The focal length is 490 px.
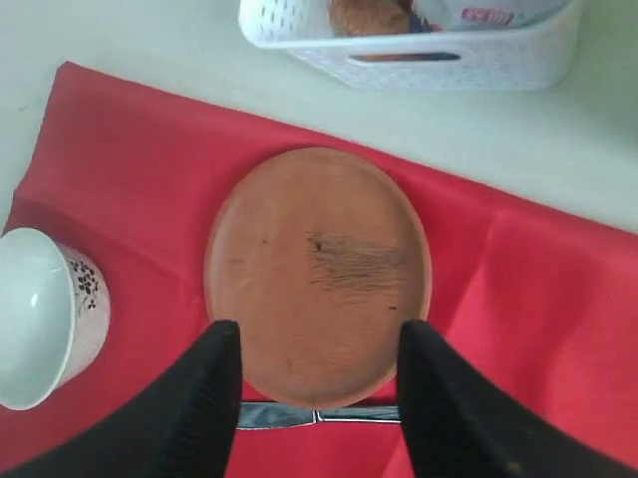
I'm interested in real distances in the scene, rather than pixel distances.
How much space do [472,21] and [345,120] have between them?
0.132m

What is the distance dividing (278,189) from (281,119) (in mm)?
52

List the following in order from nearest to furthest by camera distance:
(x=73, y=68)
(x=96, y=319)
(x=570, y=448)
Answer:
1. (x=570, y=448)
2. (x=96, y=319)
3. (x=73, y=68)

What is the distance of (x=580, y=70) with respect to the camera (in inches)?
9.54

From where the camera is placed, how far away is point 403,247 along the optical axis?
0.859ft

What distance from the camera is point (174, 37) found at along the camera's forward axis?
38.5cm

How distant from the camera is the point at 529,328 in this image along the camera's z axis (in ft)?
0.765

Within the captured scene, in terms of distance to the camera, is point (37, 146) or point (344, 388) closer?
point (344, 388)

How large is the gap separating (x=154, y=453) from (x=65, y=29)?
19.30 inches

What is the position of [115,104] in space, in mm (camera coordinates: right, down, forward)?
(-161, -92, 395)

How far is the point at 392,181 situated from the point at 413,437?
0.576ft

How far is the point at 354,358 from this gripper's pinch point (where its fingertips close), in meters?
0.157

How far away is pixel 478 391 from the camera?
0.084 m

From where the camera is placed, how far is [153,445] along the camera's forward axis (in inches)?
2.65

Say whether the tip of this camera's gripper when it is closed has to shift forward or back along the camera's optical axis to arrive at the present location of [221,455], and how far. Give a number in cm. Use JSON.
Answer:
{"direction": "back", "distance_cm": 2.0}

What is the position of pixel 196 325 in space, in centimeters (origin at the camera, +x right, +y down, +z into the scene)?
(-8.2, 7.2, 33.5)

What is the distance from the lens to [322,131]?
309 millimetres

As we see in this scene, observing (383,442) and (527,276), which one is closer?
(527,276)

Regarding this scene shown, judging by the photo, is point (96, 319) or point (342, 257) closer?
point (342, 257)

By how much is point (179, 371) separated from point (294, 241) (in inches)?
8.21

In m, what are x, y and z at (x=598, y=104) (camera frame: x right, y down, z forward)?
(0.134, -0.055, 0.237)

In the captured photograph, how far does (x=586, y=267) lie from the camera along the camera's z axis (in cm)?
22.3

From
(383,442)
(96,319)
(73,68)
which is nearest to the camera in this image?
(383,442)

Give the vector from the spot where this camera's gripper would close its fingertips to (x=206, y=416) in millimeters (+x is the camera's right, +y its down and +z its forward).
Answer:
(-21, 1, -32)

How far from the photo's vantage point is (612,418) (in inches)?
8.44

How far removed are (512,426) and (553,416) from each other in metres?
0.181

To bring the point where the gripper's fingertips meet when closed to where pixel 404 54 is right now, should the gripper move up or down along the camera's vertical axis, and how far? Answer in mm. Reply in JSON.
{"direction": "up", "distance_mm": 110}
